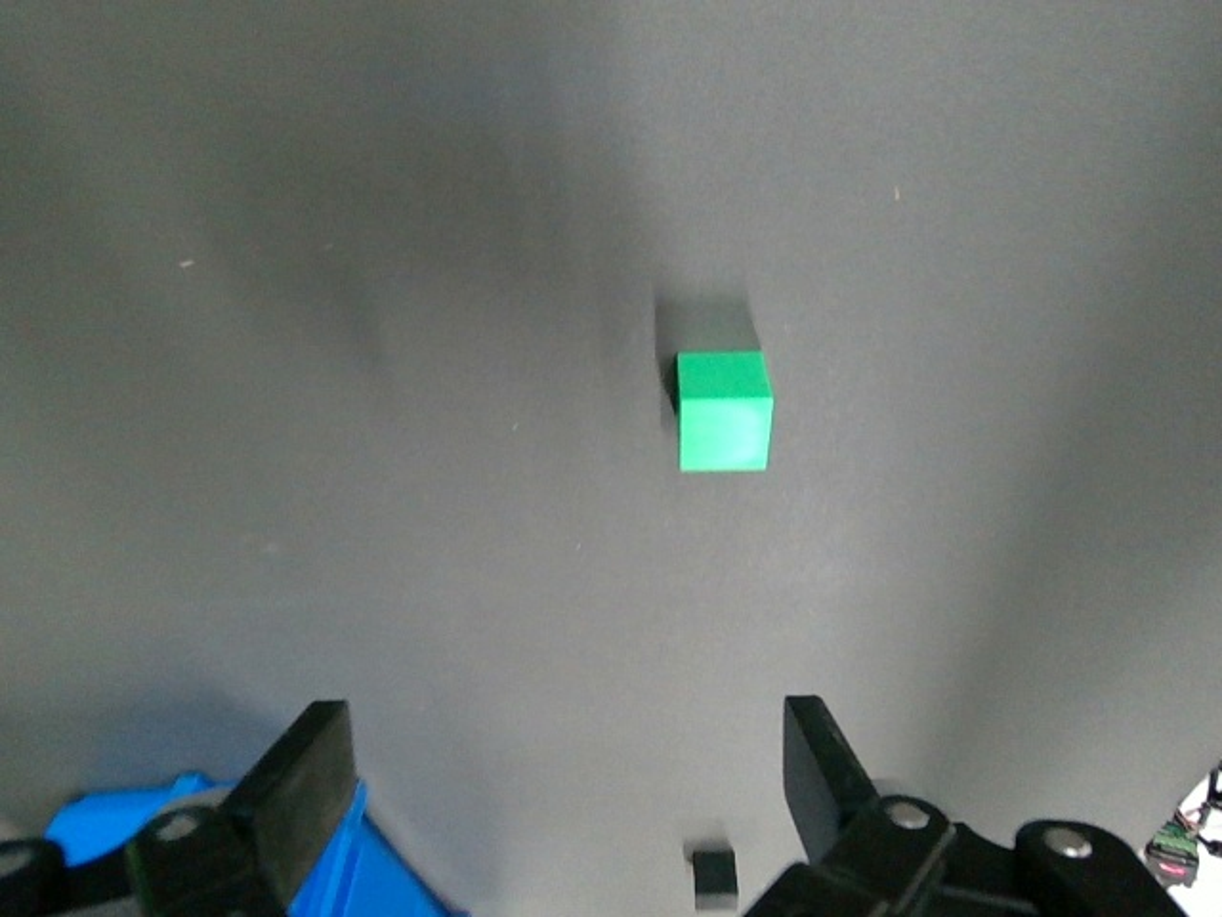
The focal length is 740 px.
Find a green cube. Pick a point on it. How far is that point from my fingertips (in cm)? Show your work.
Where the fingertips would meet: pixel (570, 746), depth ~ 16.4 cm
Green cube: pixel (722, 383), depth ~ 29.0 cm
Forward = object depth - fingertip depth = 29.0 - 16.4 = 12.6 cm
Right of the fingertips ~ 5.2 cm
Down from the fingertips ~ -9.5 cm
Distance = sqrt(forward**2 + right**2 + down**2) = sqrt(12.6**2 + 5.2**2 + (-9.5)**2) = 16.6 cm
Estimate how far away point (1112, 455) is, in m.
0.334
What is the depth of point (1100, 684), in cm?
45.2
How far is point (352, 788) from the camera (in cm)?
14.9
